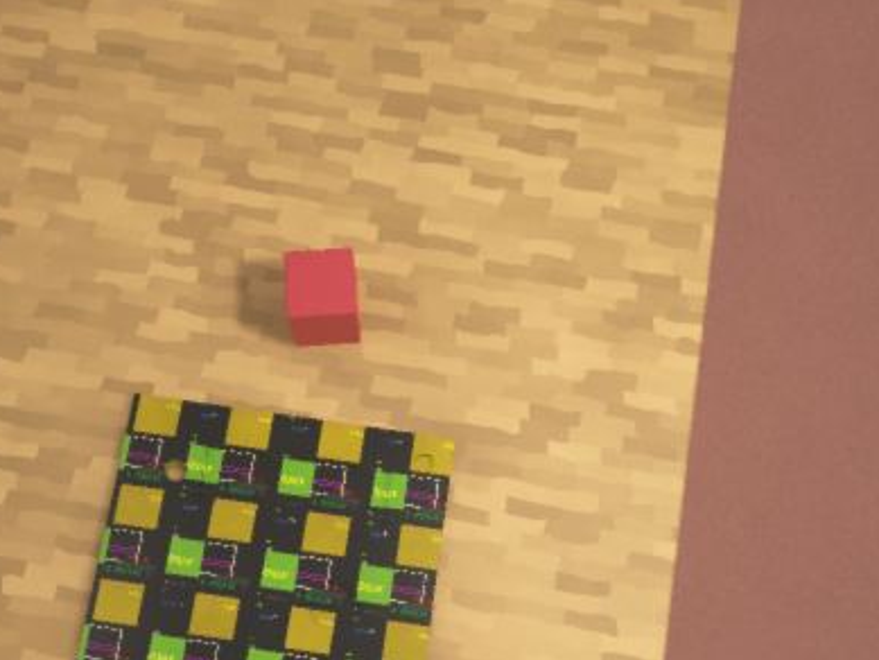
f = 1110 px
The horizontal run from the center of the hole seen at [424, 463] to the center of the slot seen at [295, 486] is 3 inches.
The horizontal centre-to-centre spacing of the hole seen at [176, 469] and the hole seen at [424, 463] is 6 inches.
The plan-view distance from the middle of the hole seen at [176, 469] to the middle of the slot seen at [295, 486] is 3 inches.
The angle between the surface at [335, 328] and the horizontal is 90°.
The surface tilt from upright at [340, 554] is 90°.
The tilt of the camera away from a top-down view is 18°.
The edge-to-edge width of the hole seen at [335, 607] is 1 inch.
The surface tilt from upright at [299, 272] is 90°.
